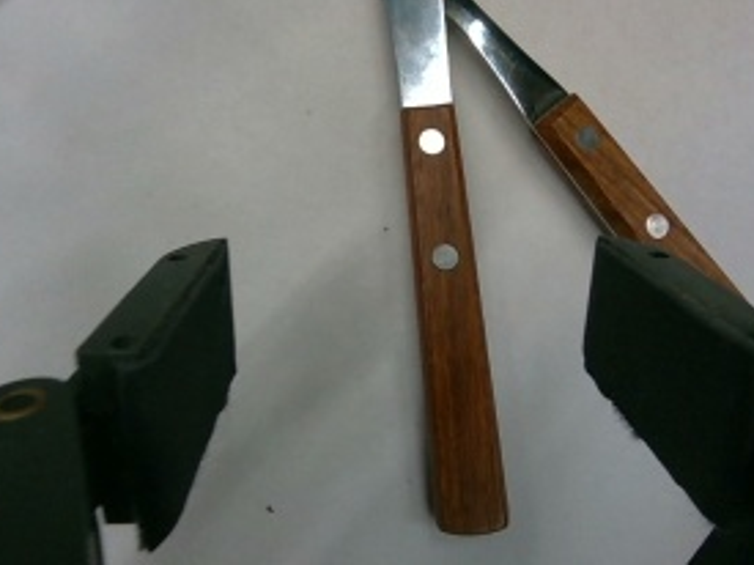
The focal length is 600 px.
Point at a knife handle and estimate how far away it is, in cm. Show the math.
Location: (467, 484)
Opposite edges: (437, 108), (471, 532)
Span in the image = √((471 − 437)² + (532 − 108)²) = 425 px
Actual span ≈ 9.7 cm
Distance from the camera = focal length × actual span ÷ span in the image = 600 × 9.7 ÷ 425 = 13.7 cm
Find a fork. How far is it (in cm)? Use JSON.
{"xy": [629, 207], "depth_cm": 14.2}
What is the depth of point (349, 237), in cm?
14.8
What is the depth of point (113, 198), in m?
0.143
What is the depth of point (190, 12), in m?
0.151
